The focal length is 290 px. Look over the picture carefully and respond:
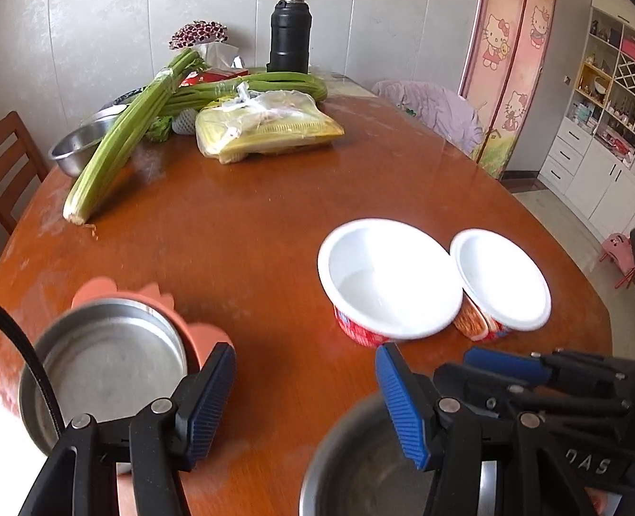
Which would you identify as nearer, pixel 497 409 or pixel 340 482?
pixel 497 409

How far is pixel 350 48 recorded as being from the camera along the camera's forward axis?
1012 millimetres

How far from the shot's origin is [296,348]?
21.3 cm

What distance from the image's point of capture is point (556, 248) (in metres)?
0.341

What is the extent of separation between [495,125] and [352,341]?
214.4 centimetres

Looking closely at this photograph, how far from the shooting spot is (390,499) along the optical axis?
0.136 meters

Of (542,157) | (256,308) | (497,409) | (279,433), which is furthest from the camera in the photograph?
(542,157)

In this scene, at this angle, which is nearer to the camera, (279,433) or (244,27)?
(279,433)

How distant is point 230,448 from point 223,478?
0.022m

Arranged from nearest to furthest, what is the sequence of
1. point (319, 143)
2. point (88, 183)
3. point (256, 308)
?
point (256, 308), point (88, 183), point (319, 143)

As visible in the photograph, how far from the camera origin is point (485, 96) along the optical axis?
1.428 metres

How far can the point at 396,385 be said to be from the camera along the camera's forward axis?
0.089 m

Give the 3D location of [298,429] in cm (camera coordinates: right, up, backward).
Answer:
(-1.2, -11.4, -17.0)

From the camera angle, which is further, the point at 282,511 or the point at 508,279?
the point at 508,279

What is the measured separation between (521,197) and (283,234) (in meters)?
2.540

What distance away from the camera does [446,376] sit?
13.5 centimetres

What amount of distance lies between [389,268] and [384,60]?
1269mm

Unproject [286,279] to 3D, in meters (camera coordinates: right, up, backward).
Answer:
(-0.028, -0.019, -0.258)

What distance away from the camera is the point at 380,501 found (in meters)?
0.135

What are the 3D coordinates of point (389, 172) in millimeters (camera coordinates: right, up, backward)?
(108, 127, -412)

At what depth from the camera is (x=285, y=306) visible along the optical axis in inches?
9.38

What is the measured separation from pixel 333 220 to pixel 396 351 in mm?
228

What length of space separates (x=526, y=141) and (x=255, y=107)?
8.432 ft
